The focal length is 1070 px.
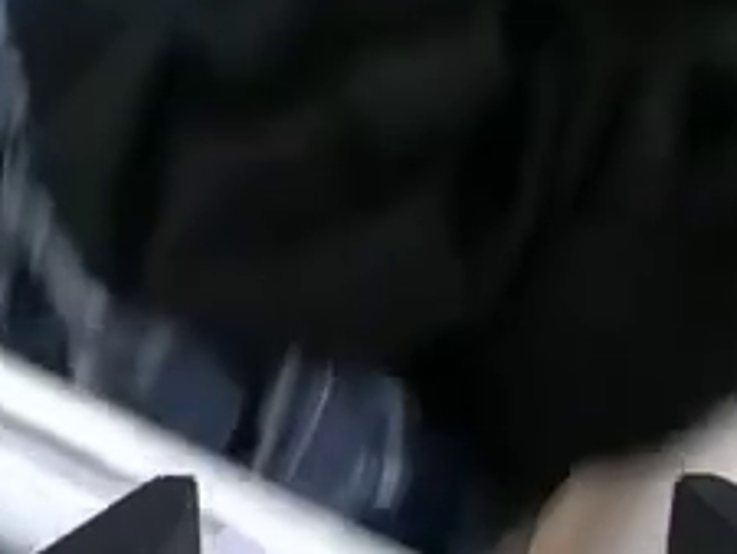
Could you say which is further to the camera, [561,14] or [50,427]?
[561,14]

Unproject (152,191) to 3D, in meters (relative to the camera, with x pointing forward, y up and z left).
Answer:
(0.235, 0.019, 0.048)

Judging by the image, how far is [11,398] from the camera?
15.7 centimetres

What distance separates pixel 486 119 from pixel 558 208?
28mm

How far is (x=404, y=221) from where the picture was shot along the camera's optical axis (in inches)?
9.62

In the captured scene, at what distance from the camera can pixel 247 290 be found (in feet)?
0.77

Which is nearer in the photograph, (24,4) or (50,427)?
(50,427)

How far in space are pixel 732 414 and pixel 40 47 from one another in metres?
0.20

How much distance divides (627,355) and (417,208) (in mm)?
70

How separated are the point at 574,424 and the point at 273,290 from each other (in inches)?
4.02

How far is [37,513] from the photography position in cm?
25.6

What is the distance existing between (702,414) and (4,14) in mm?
206

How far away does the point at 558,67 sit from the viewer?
0.28 metres

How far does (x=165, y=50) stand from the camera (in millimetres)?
237

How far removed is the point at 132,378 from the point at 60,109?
0.07 meters

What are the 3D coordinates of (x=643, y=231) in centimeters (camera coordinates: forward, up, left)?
(26.8, 1.1, -6.8)

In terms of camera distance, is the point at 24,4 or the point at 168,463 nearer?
the point at 168,463

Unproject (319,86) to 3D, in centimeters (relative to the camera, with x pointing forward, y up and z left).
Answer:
(24.6, 4.3, 1.1)

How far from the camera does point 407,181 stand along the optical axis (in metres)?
0.25

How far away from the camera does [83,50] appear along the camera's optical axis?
0.25 metres

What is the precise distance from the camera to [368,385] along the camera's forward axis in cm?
27.5
